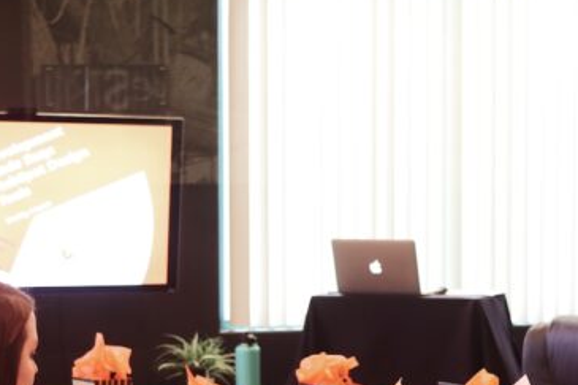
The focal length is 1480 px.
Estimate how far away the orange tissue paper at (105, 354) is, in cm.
400.8
